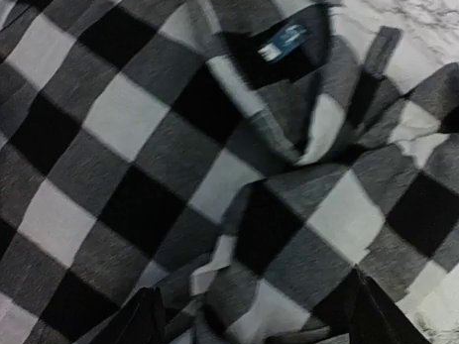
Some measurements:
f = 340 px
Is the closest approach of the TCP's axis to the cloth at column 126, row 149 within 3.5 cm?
No
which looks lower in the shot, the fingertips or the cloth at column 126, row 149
The fingertips
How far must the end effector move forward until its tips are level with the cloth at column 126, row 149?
10.8 cm
